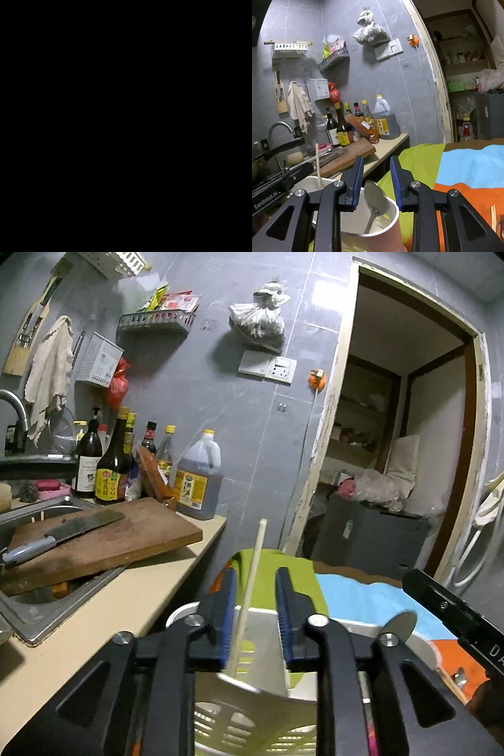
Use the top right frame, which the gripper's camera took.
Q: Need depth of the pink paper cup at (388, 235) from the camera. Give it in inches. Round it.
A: About 3 inches.
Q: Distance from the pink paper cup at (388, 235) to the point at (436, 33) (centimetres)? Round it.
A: About 217 centimetres.
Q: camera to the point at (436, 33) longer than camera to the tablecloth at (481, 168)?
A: Yes.
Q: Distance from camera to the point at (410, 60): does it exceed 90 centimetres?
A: No.
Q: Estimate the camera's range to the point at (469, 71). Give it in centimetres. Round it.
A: About 138 centimetres.
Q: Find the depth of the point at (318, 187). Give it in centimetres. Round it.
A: About 20 centimetres.
